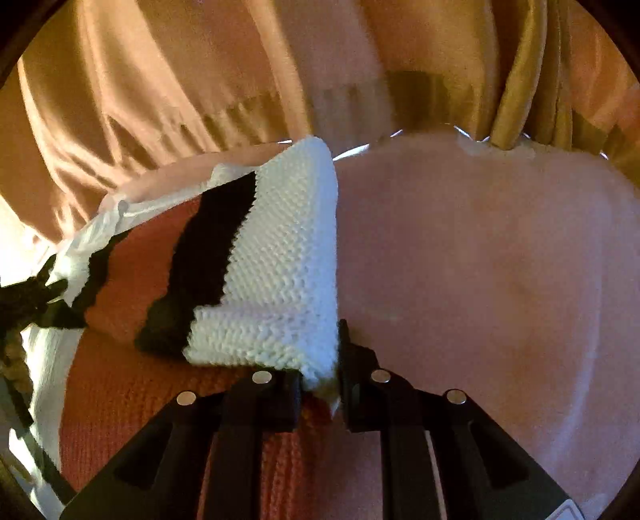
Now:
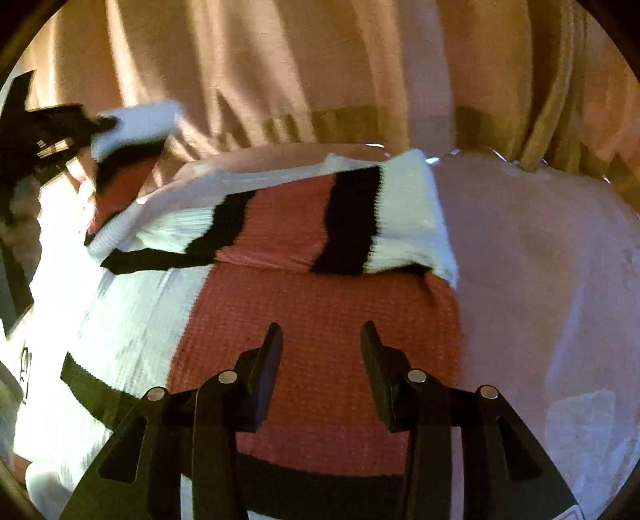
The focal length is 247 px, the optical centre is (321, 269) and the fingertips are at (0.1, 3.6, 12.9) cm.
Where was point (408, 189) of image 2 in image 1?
[279, 203]
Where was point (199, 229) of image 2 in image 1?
[80, 281]
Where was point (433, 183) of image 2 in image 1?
[329, 184]
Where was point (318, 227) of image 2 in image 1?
[160, 279]
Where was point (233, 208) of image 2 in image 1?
[107, 255]
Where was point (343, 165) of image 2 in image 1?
[220, 179]
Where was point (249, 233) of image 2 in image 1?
[106, 289]
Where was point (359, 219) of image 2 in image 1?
[207, 264]
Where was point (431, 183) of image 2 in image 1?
[320, 187]
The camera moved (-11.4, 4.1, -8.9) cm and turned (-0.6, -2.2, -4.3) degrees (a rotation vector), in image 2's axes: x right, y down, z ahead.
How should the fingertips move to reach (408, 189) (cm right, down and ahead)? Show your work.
In image 1: (279, 203)
Lens distortion: too large to triangulate
Estimated depth ≈ 25.0 cm
Right of the camera ≈ 9.6 cm
Down from the camera ≈ -8.8 cm
From the fingertips = (right, down, depth) − fingertips = (9.6, -8.8, 25.0) − (0.1, 3.6, 12.9) = (9.5, -12.4, 12.1) cm
Between the fingers? no
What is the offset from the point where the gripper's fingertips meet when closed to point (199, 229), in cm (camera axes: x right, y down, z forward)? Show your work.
In image 1: (80, 281)
Lens distortion: too large to triangulate
Estimated depth ≈ 29.2 cm
Right of the camera ≈ -16.0 cm
Down from the camera ≈ -5.3 cm
From the fingertips = (right, down, depth) − fingertips = (-16.0, -5.3, 29.2) − (0.1, 3.6, 12.9) = (-16.1, -8.9, 16.3) cm
Between the fingers? no
